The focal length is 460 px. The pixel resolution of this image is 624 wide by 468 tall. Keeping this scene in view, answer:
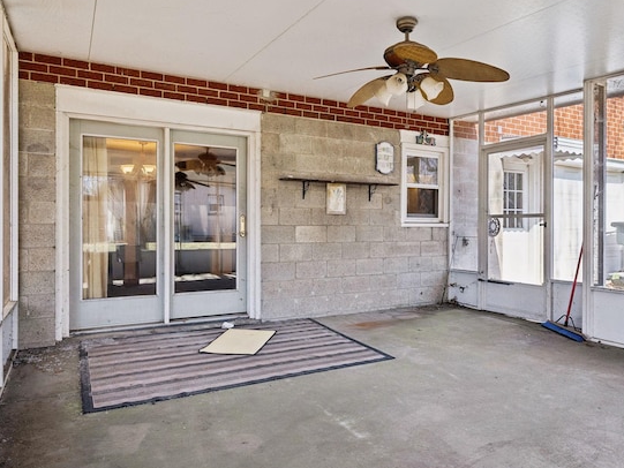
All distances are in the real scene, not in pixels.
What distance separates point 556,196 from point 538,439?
11.6 feet

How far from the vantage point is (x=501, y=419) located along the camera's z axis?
9.03ft

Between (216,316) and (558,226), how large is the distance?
410cm

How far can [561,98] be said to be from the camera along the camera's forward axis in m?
5.23

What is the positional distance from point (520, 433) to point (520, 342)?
6.96 feet

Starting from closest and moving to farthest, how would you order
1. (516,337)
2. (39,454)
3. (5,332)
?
(39,454)
(5,332)
(516,337)

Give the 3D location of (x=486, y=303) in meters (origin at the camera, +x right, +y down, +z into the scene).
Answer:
(2.34, 0.94, 6.04)

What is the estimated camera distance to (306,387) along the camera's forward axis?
3292mm

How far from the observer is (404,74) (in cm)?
331

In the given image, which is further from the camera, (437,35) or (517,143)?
(517,143)

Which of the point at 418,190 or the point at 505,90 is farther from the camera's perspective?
the point at 418,190

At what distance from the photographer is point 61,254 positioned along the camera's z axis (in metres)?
4.39

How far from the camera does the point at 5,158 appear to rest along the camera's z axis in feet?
12.3

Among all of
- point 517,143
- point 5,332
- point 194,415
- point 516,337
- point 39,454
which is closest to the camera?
point 39,454

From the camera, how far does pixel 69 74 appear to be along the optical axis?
444 cm

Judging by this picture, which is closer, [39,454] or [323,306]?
[39,454]

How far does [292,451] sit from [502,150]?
191 inches

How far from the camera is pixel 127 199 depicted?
4835 millimetres

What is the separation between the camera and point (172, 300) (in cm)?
503

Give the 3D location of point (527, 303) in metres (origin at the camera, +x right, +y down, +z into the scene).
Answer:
(2.65, 0.86, 5.50)

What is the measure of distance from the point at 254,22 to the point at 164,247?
2520 millimetres

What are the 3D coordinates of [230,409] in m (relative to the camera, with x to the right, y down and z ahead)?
(-0.52, 1.12, 2.93)

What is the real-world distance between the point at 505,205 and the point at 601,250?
4.78 ft
